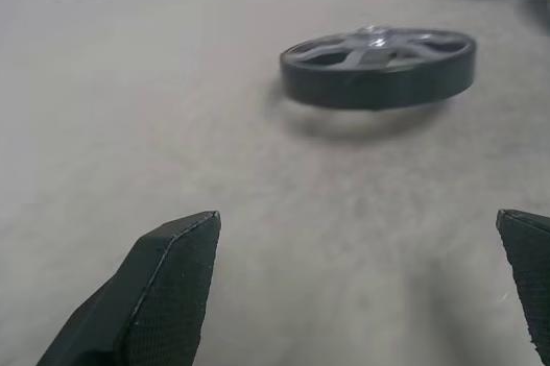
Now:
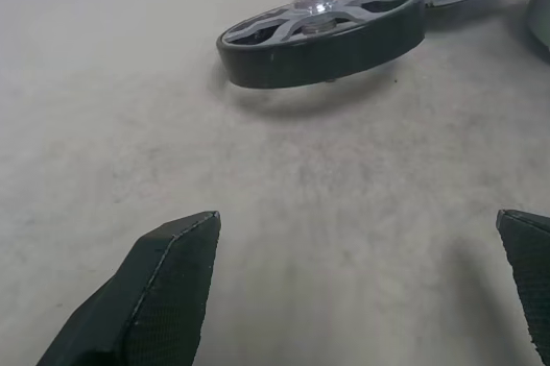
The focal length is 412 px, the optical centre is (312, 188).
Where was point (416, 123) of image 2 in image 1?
[458, 148]
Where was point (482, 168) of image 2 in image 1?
[523, 191]
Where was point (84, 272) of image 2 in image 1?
hidden
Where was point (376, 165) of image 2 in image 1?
[424, 188]
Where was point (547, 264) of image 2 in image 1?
on the gripper
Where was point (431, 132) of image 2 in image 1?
[472, 157]
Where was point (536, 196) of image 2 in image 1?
out of view
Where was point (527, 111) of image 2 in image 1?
out of view
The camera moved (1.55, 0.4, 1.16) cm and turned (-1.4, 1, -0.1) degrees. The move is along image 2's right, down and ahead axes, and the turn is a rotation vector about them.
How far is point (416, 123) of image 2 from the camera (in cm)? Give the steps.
Match in image 1: (458, 148)
Lens distortion: small
Corrected for the turn = (458, 148) rotated by (1.4, -1, 0.1) degrees = (450, 138)
Disparity in x = 450 - 416 = 34 px
Pixels from centre = 450 - 312 = 138 px
Depth = (focal length * move right - pixels from centre * move ahead) / disparity = (412 * 1.55 - 138 * 1.16) / 34 = (638.6 - 160.08) / 34 = 478.52 / 34 = 14.1 cm
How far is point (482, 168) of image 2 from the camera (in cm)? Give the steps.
Match in image 1: (523, 191)
Lens distortion: small
Corrected for the turn = (523, 191) rotated by (1.4, -1, 0.1) degrees = (514, 181)
Disparity in x = 514 - 482 = 32 px
Pixels from centre = 514 - 312 = 202 px
Depth = (focal length * move right - pixels from centre * move ahead) / disparity = (412 * 1.55 - 202 * 1.16) / 32 = (638.6 - 234.32) / 32 = 404.28 / 32 = 12.6 cm
